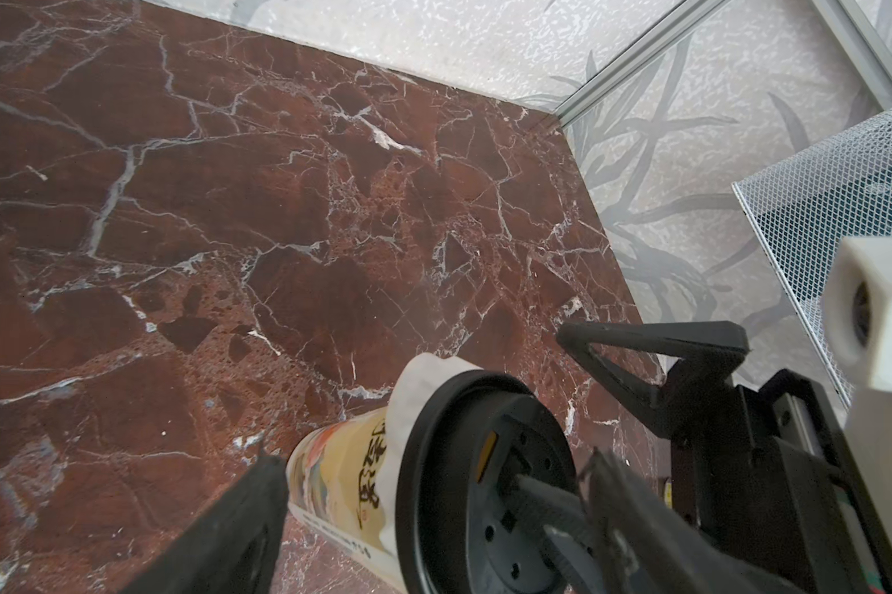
How far does the arm still need to advance before the fingertips are even with the black lid? 1.4 inches
Does the black lid sit on the left-hand side of the gripper in this picture? no
